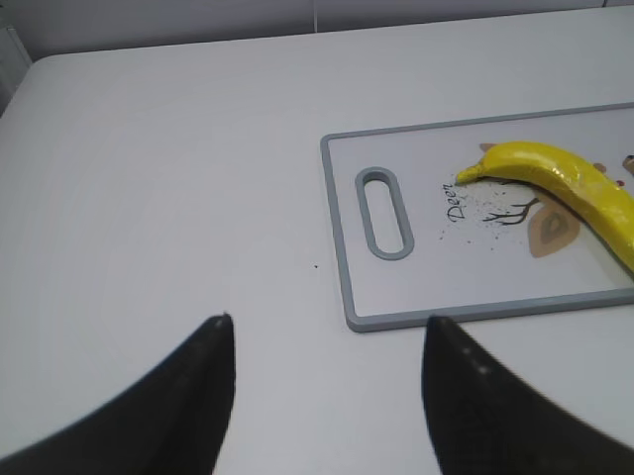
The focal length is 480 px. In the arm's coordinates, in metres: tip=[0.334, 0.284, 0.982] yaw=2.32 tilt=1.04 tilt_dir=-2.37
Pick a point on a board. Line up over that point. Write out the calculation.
Board: at (346, 246)
Spot straight below the gripper: below the image
Error right in the image ≈ 0.011 m
Error up in the image ≈ 0.200 m
Image right, in the arm's axes = (cos(yaw), sin(yaw)) = (cos(2.32), sin(2.32)) = (-0.681, 0.732)
Image up, in the arm's axes = (-sin(yaw), cos(yaw)) = (-0.732, -0.681)
Move = error right * image right + error up * image up = 0.011 * (-0.681, 0.732) + 0.200 * (-0.732, -0.681) = (-0.154, -0.128) m
New position = tip + move = (0.334, 0.284) + (-0.154, -0.128) = (0.180, 0.156) m
Length of the move = sqrt((-0.154)^2 + (-0.128)^2) = 0.200 m
Lined up to begin with (within 0.02 m)? 0.200 >= 0.02, so no
